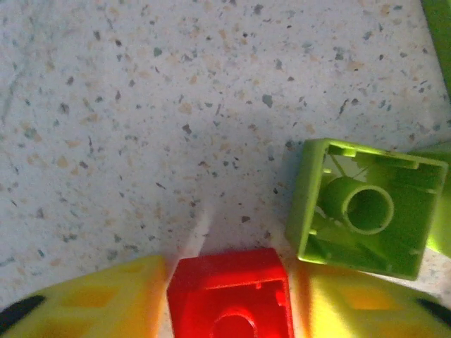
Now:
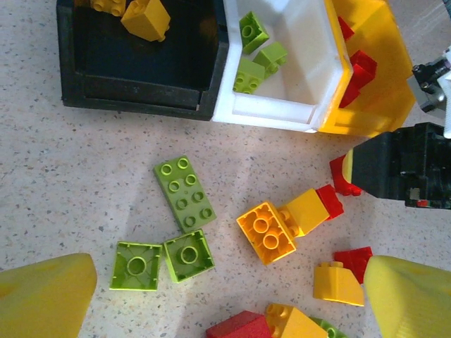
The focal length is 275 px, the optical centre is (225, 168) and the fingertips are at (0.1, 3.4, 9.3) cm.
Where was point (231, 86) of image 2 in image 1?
out of view
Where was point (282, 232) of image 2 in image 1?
out of view
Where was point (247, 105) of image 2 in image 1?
out of view
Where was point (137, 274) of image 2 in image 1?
[371, 231]
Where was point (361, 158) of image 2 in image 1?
out of view
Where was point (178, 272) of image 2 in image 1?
out of view
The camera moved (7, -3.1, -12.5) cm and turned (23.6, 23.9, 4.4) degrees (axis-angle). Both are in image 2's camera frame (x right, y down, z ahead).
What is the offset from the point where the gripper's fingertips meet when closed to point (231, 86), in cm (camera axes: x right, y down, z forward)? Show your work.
Match in image 1: out of view, so can't triangulate
Estimated depth ~ 23.8 cm
Right of the camera = (x - centre x) * depth / focal length = (231 - 225) * 23.8 / 275 = 0.5 cm
Down from the camera = (y - centre y) * depth / focal length = (86 - 168) * 23.8 / 275 = -7.1 cm
Offset = (right, down, depth) - fingertips = (0.5, -7.1, 23.8) - (0.1, 3.4, 9.3) = (0.4, -10.5, 14.5) cm
Between the fingers? no
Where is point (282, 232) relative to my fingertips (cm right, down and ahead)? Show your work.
Match in image 1: out of view, so can't triangulate
Estimated depth ~ 24.0 cm
Right of the camera = (x - centre x) * depth / focal length = (282 - 225) * 24.0 / 275 = 5.0 cm
Down from the camera = (y - centre y) * depth / focal length = (232 - 168) * 24.0 / 275 = 5.6 cm
Offset = (right, down, depth) - fingertips = (5.0, 5.6, 24.0) - (0.1, 3.4, 9.3) = (4.9, 2.2, 14.7) cm
Between the fingers? no
